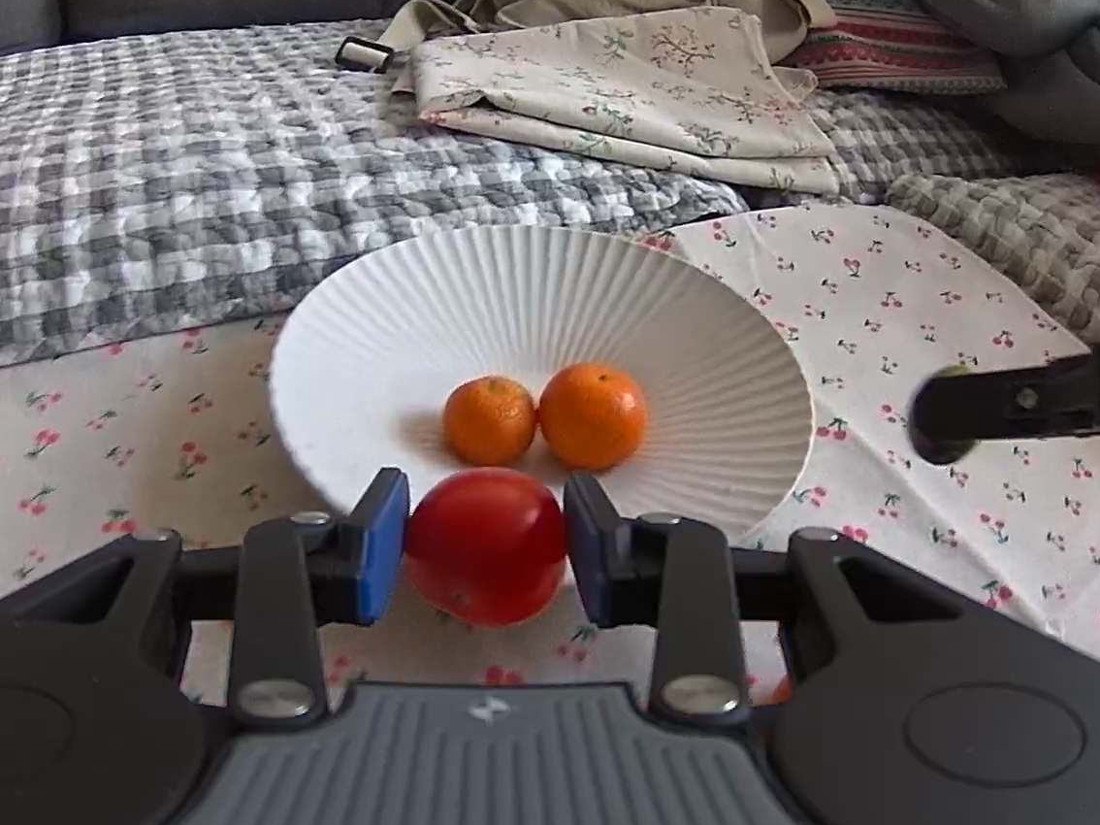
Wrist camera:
1. If I add a logo on one half, which half makes it overlap the part of the cherry-print cloth at column 892, row 305, right or left?
Right.
2. If only the right half of the picture were blacked out, would the cherry-print cloth at column 892, row 305 be mostly blacked out too?
Yes.
3. A rangefinder aimed at the small orange fruit at column 591, row 406 accidentally measured the red tomato at column 488, row 533 instead. Is the resulting reading for the small orange fruit at column 591, row 406 too low or too high?
Too low.
